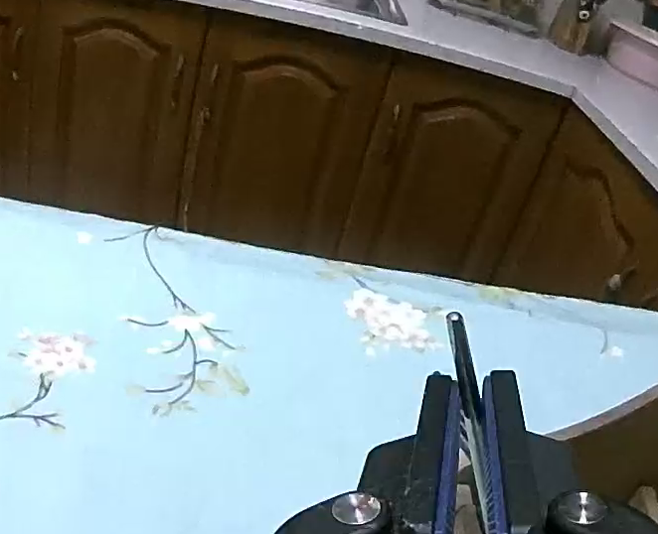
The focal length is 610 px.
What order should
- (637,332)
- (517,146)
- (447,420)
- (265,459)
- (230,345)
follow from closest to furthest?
1. (447,420)
2. (265,459)
3. (230,345)
4. (637,332)
5. (517,146)

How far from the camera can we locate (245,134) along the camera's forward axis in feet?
3.845

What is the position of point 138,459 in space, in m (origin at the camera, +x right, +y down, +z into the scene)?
(-0.106, 0.102, 0.311)

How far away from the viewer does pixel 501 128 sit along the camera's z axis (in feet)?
3.802

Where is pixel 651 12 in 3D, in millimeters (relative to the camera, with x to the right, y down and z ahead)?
(820, -674, 1343)

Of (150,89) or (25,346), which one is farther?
(150,89)

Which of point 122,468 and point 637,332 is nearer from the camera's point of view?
point 122,468

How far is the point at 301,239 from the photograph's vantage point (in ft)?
4.313

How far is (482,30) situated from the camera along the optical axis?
4.317ft

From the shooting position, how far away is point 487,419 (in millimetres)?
108

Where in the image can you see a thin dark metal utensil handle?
(464,368)

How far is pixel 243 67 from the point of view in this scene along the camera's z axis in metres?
1.095

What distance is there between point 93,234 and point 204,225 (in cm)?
84.7

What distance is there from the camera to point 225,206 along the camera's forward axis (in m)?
1.268

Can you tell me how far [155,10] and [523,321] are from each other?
89.2 centimetres

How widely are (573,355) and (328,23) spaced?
2.612 feet

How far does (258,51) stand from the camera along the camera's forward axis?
107.7cm

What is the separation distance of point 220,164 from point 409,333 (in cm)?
85.2

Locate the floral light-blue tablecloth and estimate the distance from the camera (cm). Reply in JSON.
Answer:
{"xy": [45, 378], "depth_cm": 33.6}
